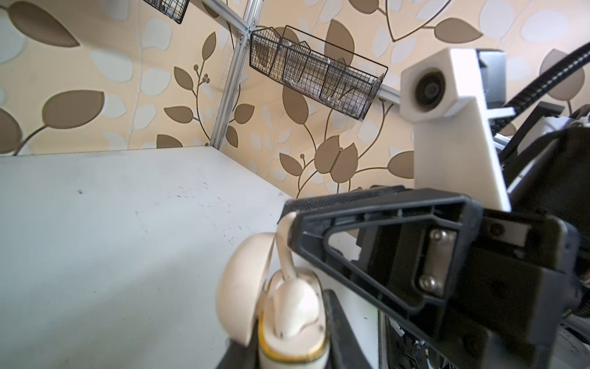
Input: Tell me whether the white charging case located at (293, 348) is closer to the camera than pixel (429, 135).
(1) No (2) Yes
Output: 2
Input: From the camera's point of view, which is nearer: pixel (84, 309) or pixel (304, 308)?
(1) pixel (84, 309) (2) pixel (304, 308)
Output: 2
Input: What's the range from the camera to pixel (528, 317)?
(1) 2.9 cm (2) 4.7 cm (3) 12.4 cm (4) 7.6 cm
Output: 4
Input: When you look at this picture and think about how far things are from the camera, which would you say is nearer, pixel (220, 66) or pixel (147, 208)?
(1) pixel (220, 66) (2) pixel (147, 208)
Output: 2
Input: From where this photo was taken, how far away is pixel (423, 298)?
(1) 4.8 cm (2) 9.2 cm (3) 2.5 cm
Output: 2
